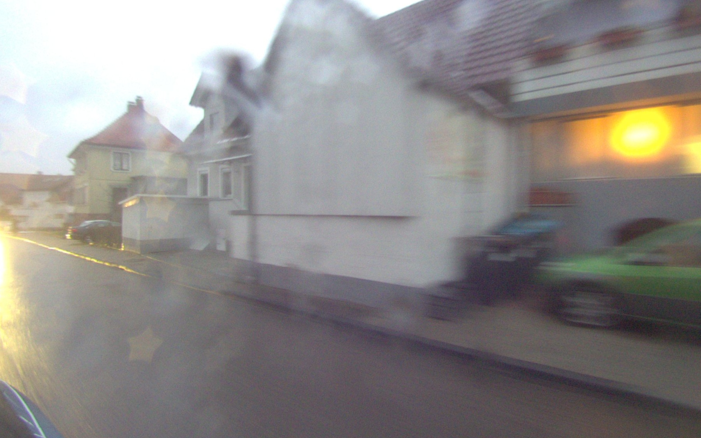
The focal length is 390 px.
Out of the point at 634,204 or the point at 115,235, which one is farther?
the point at 115,235

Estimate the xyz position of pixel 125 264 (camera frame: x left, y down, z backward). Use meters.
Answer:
(8.39, 1.65, -14.21)

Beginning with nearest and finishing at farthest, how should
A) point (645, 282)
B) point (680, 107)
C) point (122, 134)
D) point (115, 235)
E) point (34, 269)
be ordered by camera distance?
point (645, 282) → point (680, 107) → point (34, 269) → point (115, 235) → point (122, 134)

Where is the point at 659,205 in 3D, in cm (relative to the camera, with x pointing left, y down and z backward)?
(-561, -24, -727)

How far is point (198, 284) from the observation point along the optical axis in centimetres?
986

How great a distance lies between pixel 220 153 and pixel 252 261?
10.8 m

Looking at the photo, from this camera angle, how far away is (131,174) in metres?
33.5

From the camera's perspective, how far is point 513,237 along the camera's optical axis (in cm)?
695

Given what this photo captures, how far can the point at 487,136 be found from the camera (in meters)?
7.34

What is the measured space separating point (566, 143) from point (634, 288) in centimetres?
430

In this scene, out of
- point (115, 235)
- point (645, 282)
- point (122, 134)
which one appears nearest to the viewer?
point (645, 282)

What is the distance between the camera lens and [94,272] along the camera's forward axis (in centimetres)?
1281

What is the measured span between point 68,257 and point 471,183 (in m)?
19.9

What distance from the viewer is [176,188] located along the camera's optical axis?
36.2 m

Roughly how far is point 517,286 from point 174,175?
35.7 meters

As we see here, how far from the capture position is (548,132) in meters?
8.42

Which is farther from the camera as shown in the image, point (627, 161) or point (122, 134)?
point (122, 134)

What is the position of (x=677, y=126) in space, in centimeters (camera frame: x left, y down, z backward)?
(-584, -160, -717)

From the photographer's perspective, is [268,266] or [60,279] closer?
[268,266]

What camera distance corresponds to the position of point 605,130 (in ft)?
25.8

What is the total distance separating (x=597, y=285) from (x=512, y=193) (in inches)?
145

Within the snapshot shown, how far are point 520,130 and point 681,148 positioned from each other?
2.73 m

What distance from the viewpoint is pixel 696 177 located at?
704cm
